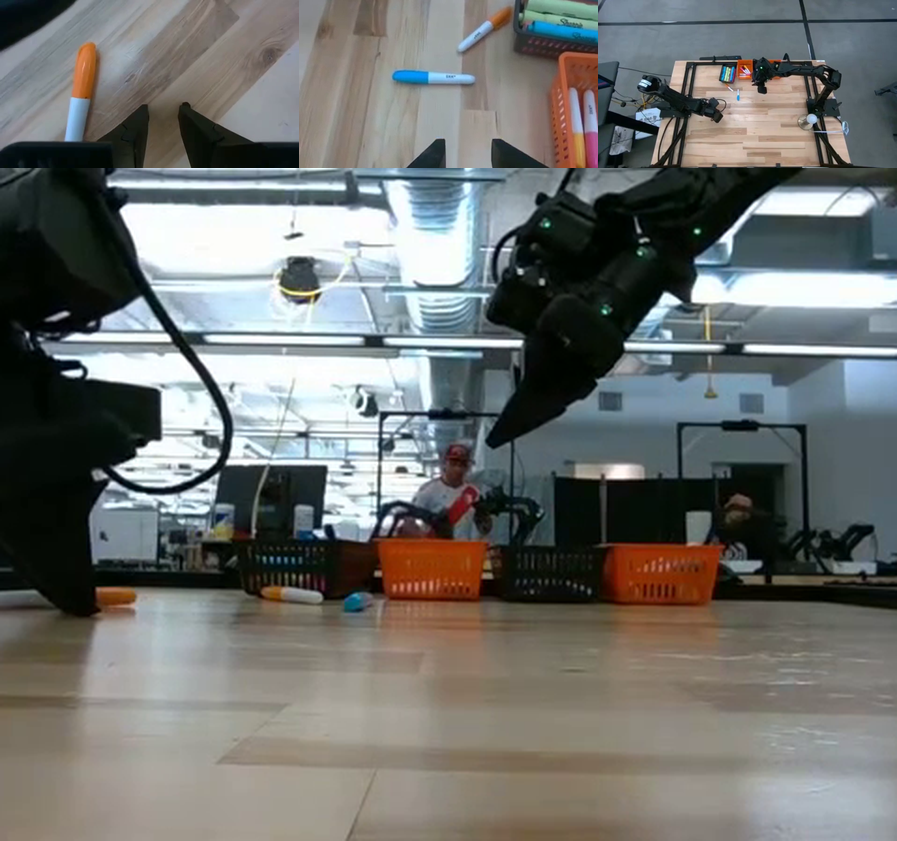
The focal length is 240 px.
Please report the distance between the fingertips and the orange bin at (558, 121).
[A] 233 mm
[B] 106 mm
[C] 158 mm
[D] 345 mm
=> C
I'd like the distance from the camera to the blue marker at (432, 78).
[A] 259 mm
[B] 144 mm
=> A
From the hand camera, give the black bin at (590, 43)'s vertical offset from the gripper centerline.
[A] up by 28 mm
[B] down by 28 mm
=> A
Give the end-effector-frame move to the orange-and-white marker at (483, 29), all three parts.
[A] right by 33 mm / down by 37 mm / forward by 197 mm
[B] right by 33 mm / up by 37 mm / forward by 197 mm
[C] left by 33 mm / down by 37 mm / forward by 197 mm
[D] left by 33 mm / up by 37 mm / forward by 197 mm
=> B
